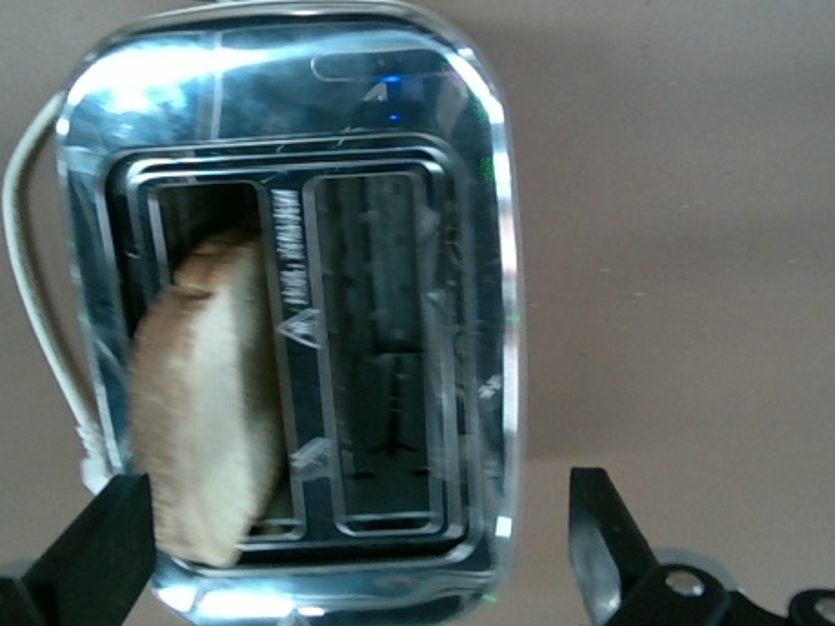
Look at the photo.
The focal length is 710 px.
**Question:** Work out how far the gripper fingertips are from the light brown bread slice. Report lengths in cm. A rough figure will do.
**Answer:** 8 centimetres.

